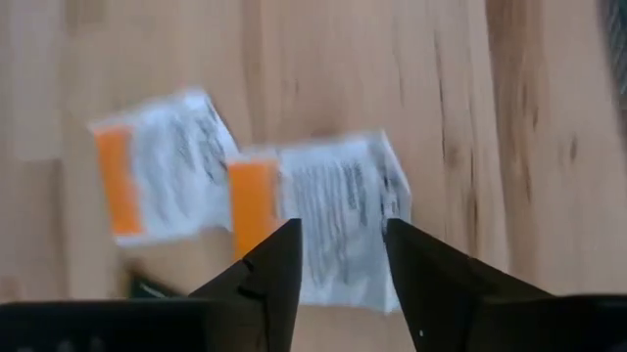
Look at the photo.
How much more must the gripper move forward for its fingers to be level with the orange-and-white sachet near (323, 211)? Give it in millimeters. 18 mm from the fingertips.
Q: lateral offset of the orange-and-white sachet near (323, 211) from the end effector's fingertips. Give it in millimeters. 8 mm left, more or less.
